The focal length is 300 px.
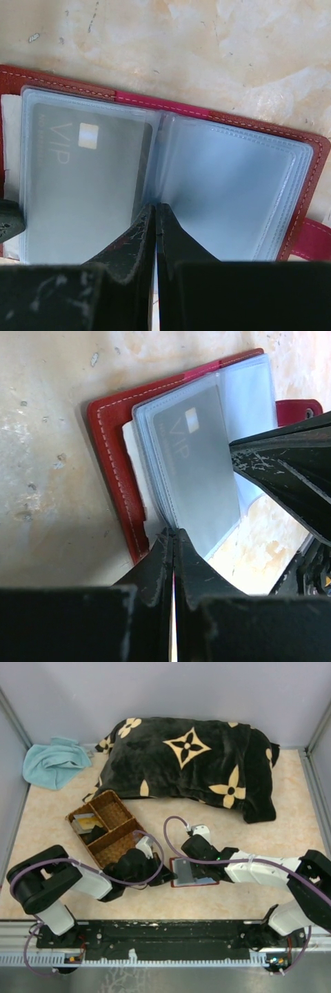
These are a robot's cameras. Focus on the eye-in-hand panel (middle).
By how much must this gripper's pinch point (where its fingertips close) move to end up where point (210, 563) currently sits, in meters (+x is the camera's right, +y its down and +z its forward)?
(0.026, 0.026, 0.050)

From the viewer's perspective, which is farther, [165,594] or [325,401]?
[325,401]

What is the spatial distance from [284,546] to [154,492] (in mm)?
210

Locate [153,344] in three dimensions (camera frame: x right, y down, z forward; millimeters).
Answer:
(-5, -71, 140)

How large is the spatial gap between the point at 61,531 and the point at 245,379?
0.472 ft

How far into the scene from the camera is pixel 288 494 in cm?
17.0

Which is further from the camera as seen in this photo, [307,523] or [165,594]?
[307,523]

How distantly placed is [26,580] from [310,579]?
0.327 meters

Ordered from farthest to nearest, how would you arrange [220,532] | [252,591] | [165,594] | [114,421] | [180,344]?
[252,591] → [220,532] → [180,344] → [114,421] → [165,594]

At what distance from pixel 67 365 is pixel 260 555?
214 mm

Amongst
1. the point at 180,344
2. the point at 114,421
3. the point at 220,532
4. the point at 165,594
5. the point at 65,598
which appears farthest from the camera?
the point at 220,532

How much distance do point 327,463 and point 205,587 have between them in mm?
106

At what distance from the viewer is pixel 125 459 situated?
0.129 meters

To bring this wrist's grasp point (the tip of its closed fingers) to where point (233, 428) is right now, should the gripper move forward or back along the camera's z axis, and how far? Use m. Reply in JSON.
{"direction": "forward", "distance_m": 0.033}

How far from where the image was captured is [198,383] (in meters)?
0.151

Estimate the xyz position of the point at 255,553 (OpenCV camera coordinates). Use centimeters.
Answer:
(7.5, 4.8, 24.9)

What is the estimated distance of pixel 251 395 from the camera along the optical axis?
0.192m

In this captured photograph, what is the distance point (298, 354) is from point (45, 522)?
275mm

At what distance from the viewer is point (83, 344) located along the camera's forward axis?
0.114 m

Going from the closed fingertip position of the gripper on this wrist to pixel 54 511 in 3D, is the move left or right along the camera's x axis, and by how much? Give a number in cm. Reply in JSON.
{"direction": "left", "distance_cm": 4.6}

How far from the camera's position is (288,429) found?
158mm

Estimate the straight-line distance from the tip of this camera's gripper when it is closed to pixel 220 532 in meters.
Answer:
0.041

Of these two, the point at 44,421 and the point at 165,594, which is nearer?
the point at 165,594

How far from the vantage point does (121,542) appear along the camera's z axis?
0.456 feet

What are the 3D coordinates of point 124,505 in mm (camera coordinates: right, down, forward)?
(-18, 4, 133)

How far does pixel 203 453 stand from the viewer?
15.8 centimetres

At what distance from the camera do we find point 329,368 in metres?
0.351
